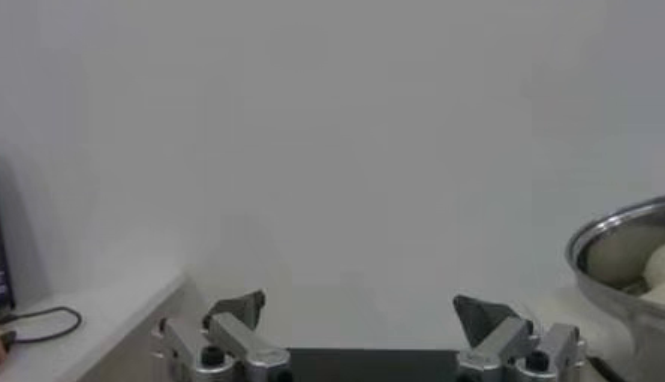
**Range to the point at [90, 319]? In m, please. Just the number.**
0.589

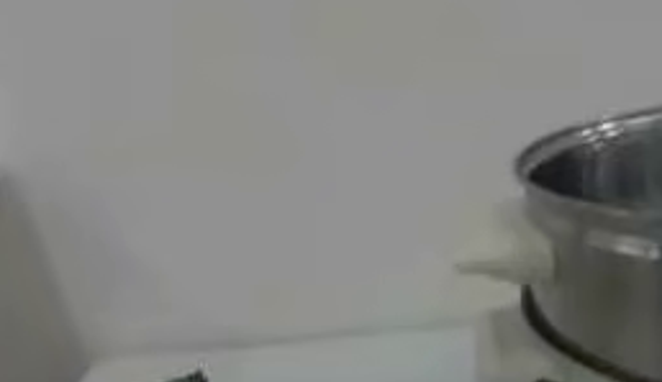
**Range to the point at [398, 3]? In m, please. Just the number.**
0.740

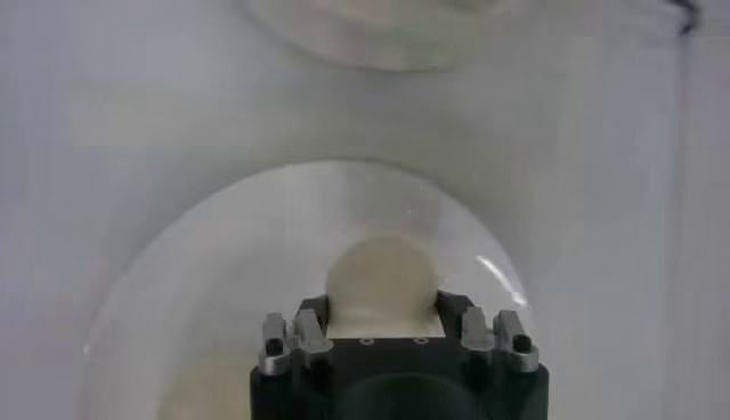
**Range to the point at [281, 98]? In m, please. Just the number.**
0.272

